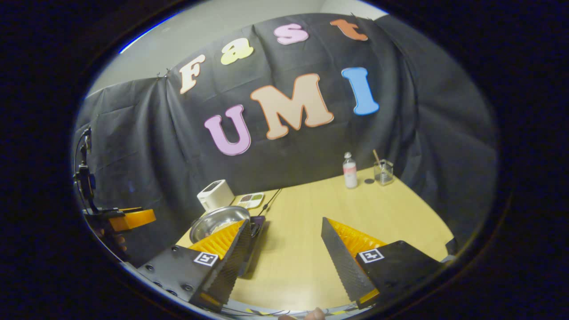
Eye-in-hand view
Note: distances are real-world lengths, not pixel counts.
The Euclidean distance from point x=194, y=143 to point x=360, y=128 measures 1043 millimeters.
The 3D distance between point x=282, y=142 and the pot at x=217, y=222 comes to 556 millimeters.
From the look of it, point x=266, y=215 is 606 millimeters from the camera.
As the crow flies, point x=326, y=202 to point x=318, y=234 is 190 millimeters.
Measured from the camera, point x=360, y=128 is 649 millimeters away.
